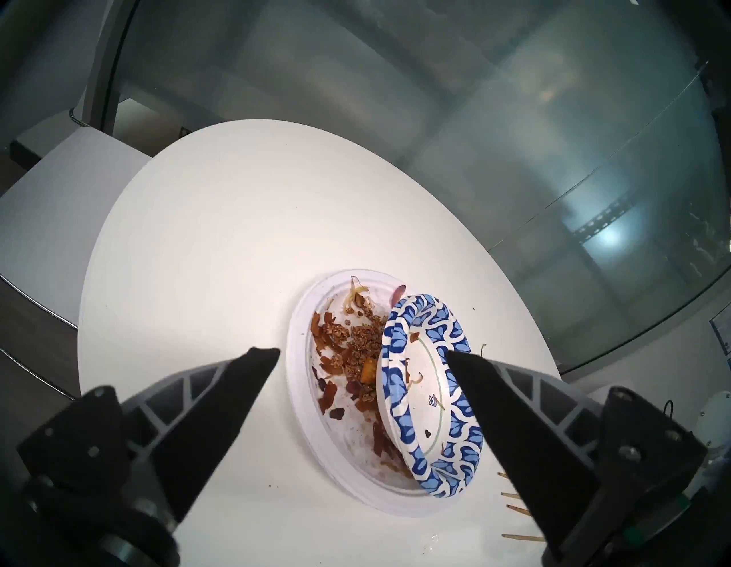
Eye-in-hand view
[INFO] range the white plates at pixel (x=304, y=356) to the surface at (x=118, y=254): 7 in
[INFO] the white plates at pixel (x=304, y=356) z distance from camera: 9 in
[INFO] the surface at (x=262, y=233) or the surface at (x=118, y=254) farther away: the surface at (x=262, y=233)
